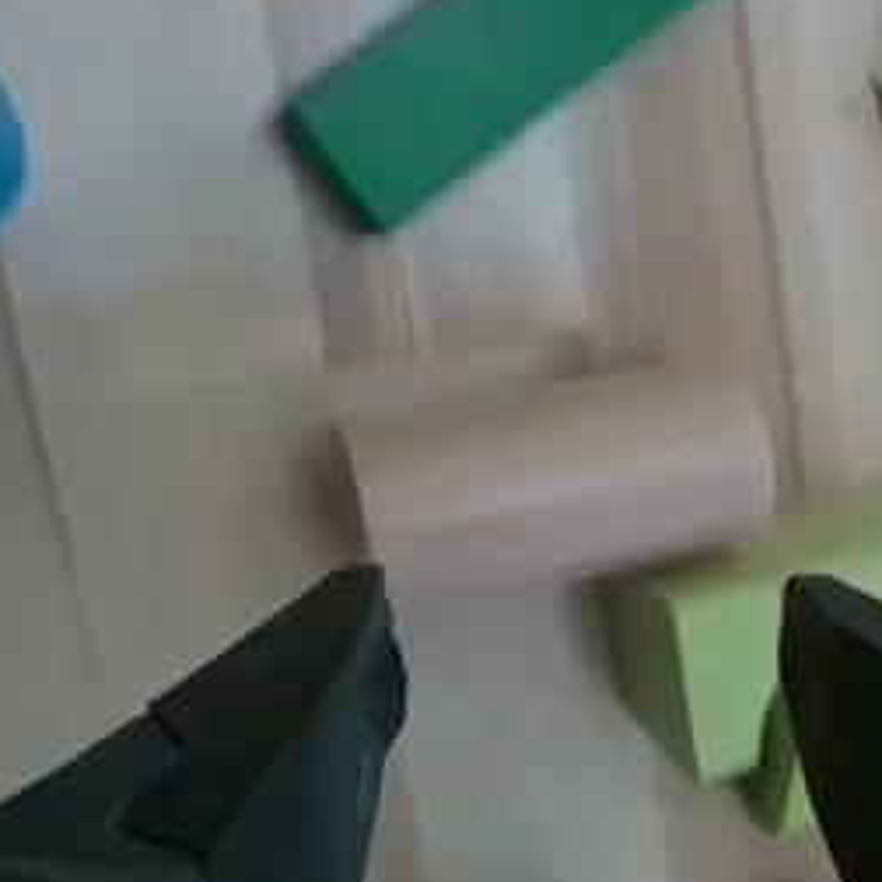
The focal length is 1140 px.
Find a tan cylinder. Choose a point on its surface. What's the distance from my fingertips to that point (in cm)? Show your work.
Where the fingertips would meet: pixel (606, 615), depth ≈ 10.9 cm
Tan cylinder: pixel (551, 474), depth ≈ 16.1 cm
Forward = object depth - fingertip depth = 16.1 - 10.9 = 5.2 cm
Right of the fingertips ≈ -0.3 cm
Down from the fingertips ≈ -1.1 cm
Straight-line distance = sqrt(forward^2 + right^2 + down^2) = sqrt(5.2^2 + (-0.3)^2 + (-1.1)^2) = 5.3 cm
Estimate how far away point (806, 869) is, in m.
0.211
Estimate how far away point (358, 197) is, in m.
0.163
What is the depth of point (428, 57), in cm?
16.1
